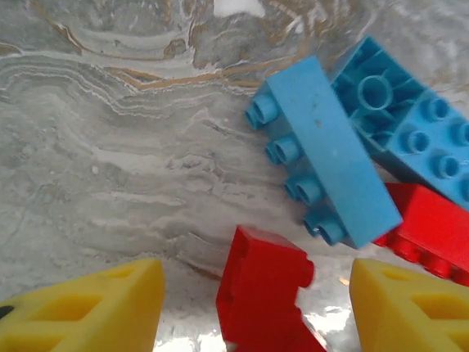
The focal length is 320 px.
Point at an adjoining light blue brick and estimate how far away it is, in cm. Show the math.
Pixel: (295, 106)
Edge pixels: (274, 74), (364, 244)
Span in the image = √((364 - 274)² + (244 - 74)²) = 192 px
True span ≈ 6.3 cm
Depth = focal length × true span / span in the image = 320 × 6.3 / 192 = 10.5 cm
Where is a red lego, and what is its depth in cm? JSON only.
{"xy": [462, 249], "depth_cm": 11.1}
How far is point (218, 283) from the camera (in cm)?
12.6
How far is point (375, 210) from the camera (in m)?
0.106
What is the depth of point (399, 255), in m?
0.123
